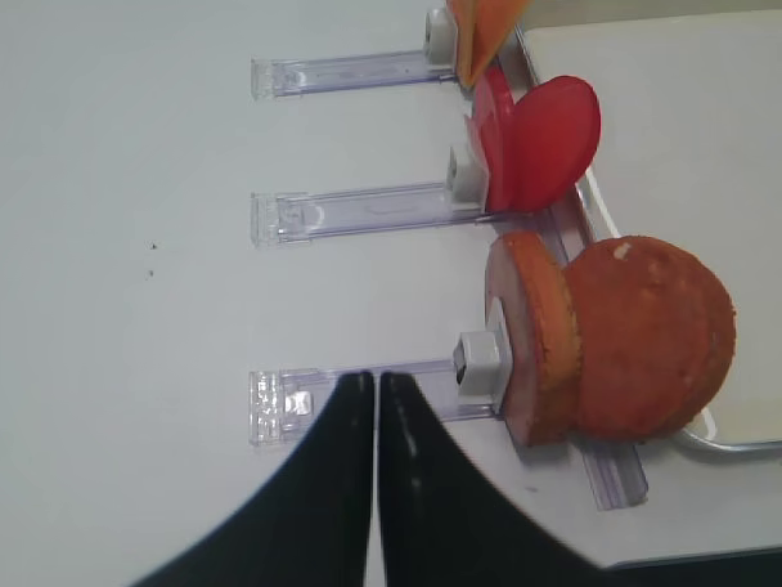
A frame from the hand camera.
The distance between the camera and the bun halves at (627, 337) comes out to 284 millimetres.
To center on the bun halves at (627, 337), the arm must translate right.
